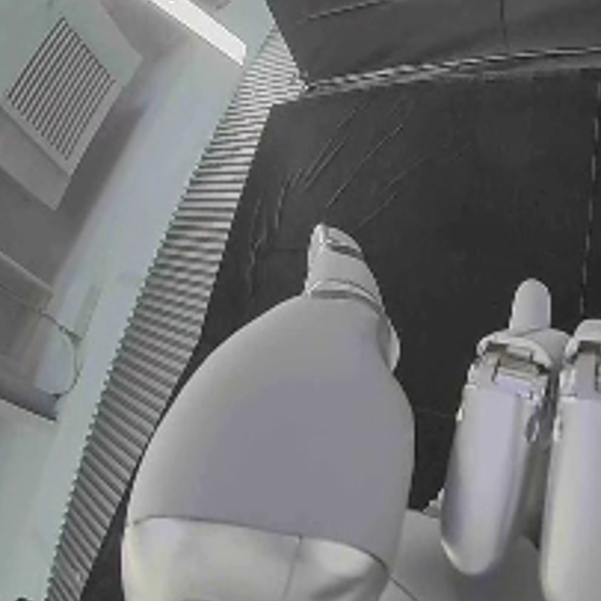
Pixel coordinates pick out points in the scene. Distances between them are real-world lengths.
> Distance between the point at 558,223 and the point at 353,51 please
0.92 m
> What's the camera depth reading for the point at 297,211?
1.23 m
> What's the depth of the point at 353,51 in this frame?
1.33 m
> Depth to the point at 167,39, please.
2.36 m
